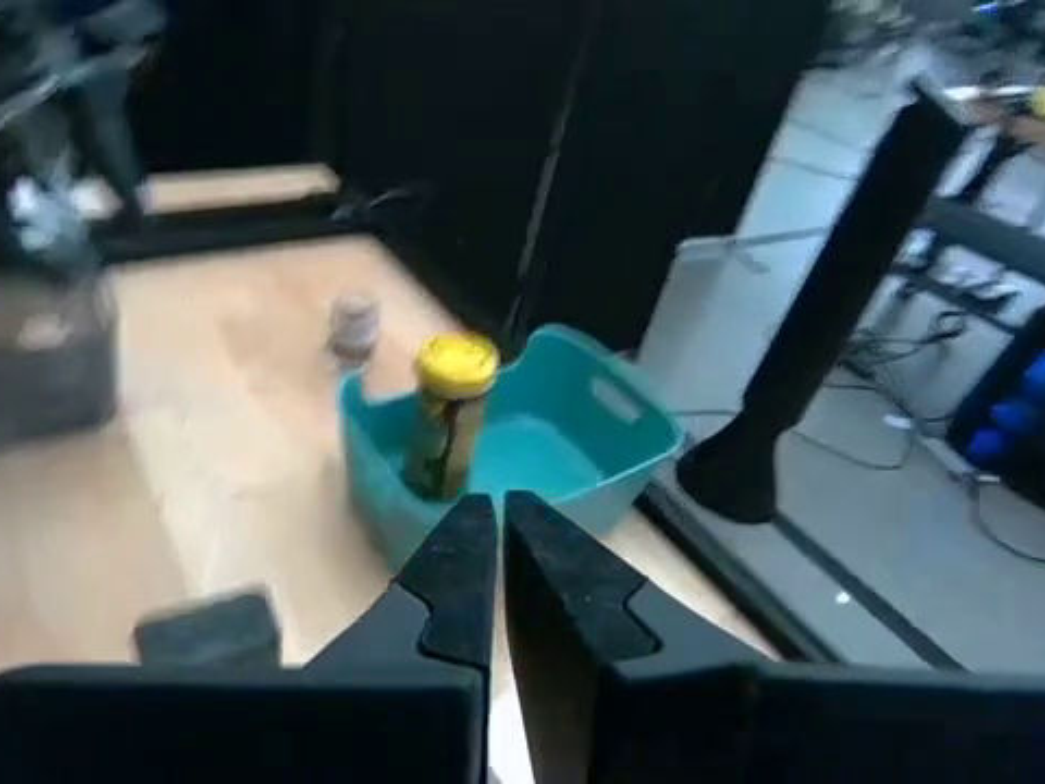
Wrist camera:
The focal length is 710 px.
Q: How much is the width of the lid at pixel (458, 358)? (in inches)
A: Best guess: 2 inches.
